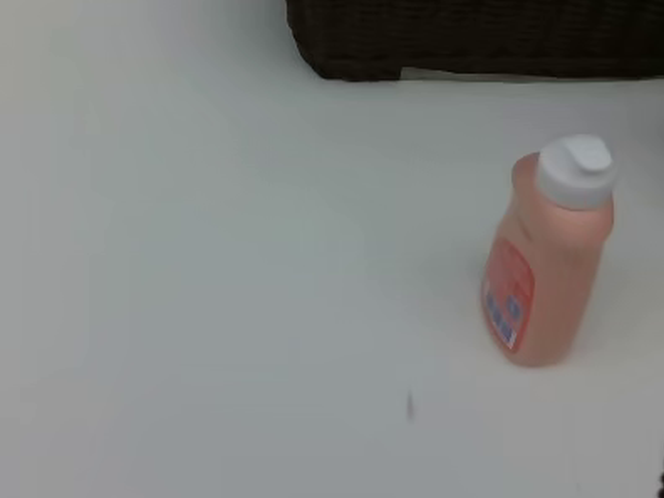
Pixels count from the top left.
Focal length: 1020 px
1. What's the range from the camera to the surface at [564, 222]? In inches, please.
Depth: 15 inches.
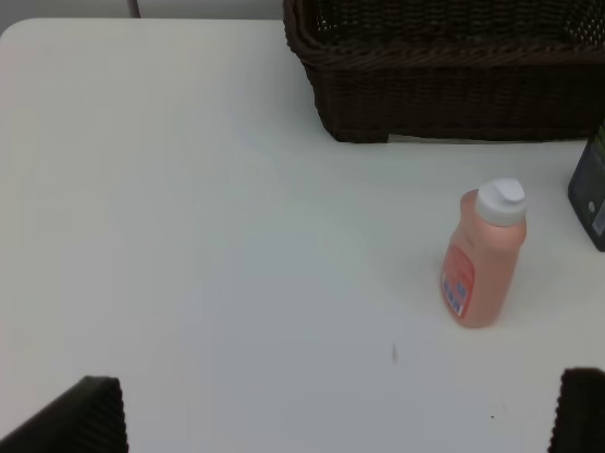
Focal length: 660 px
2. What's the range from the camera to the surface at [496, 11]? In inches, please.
Depth: 26 inches.
